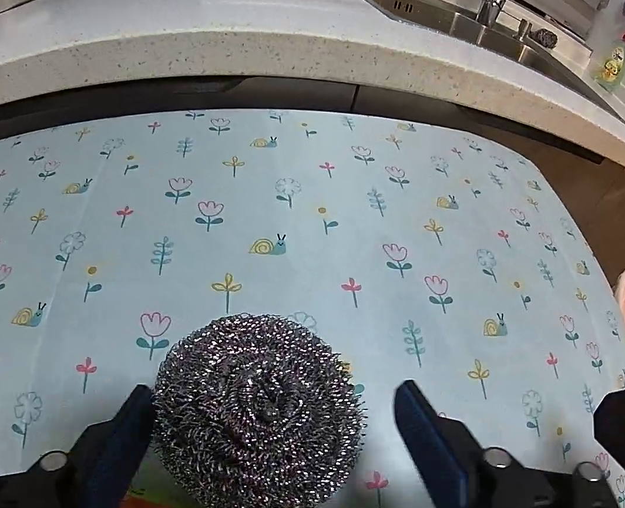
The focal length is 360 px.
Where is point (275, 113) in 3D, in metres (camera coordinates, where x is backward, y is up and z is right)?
(-0.280, 0.115, -0.028)

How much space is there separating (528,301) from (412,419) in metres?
0.154

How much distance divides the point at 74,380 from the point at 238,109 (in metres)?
0.235

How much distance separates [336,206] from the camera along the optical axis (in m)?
0.220

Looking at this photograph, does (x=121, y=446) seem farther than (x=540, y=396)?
No

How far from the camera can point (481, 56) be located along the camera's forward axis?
0.331m

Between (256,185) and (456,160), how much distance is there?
0.577 ft

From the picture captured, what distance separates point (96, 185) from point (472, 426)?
0.258 metres

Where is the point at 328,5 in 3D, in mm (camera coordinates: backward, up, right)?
(-331, 275, 26)

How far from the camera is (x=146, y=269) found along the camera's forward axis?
0.170 metres

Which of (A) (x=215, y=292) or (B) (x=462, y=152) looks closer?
(A) (x=215, y=292)

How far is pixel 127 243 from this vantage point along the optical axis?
0.178 meters

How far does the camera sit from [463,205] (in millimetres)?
249

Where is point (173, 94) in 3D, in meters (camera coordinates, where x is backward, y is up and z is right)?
(-0.262, 0.135, -0.110)

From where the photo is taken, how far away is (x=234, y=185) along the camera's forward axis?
218 mm

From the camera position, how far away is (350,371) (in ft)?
0.512

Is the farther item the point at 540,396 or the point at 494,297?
the point at 494,297

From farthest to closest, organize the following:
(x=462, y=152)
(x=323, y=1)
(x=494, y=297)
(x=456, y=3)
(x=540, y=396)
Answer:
1. (x=456, y=3)
2. (x=323, y=1)
3. (x=462, y=152)
4. (x=494, y=297)
5. (x=540, y=396)

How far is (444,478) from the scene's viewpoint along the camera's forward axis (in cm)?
7.5

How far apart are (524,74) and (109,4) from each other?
0.484 metres

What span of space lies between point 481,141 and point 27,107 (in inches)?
16.79

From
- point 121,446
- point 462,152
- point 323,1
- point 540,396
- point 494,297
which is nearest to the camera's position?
point 121,446

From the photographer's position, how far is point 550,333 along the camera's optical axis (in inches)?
7.54
